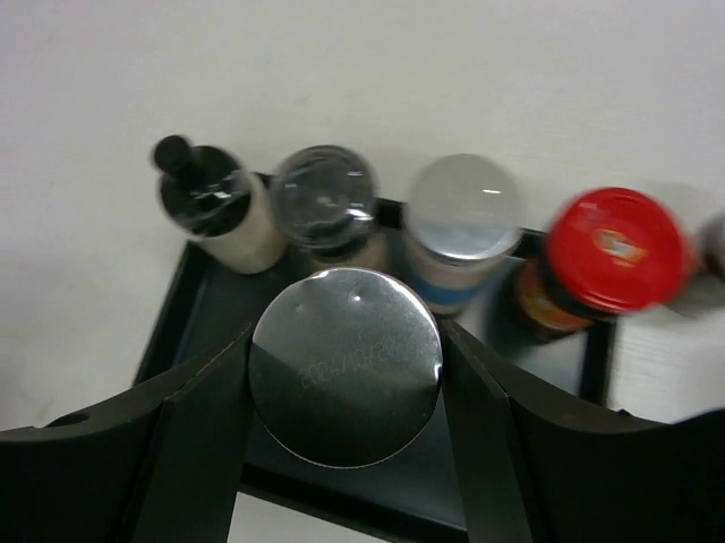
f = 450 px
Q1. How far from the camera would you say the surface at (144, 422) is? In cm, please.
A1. 7.2

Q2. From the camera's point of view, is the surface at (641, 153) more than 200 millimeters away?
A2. yes

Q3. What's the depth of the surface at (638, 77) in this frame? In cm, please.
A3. 39.5

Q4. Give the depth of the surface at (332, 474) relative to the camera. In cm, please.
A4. 33.1

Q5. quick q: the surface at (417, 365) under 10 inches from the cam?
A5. yes

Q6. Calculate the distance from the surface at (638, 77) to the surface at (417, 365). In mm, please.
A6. 409

